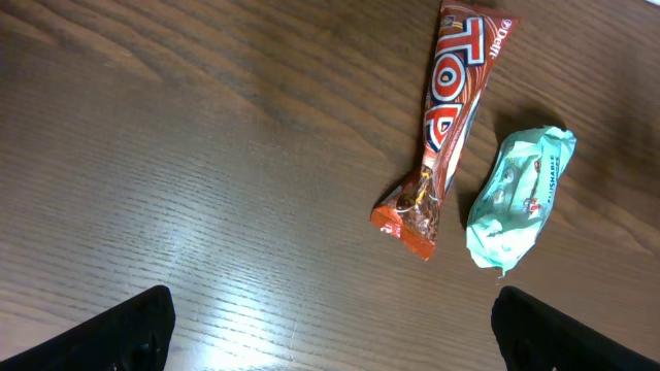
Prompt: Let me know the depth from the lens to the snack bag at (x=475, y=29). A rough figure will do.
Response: The snack bag at (x=475, y=29) is at a depth of 21 centimetres.

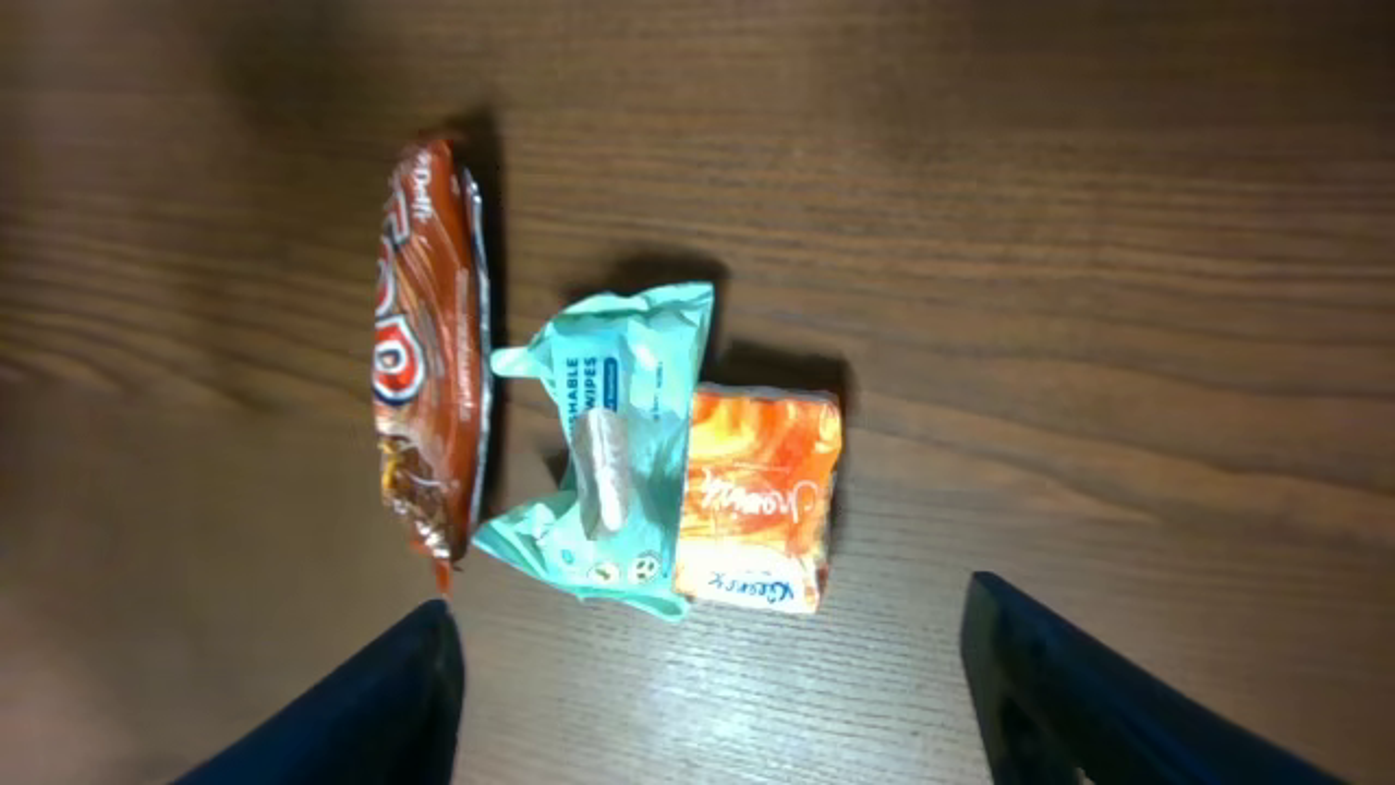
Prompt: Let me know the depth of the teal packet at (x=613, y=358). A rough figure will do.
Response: The teal packet at (x=613, y=358) is at a depth of 24 centimetres.

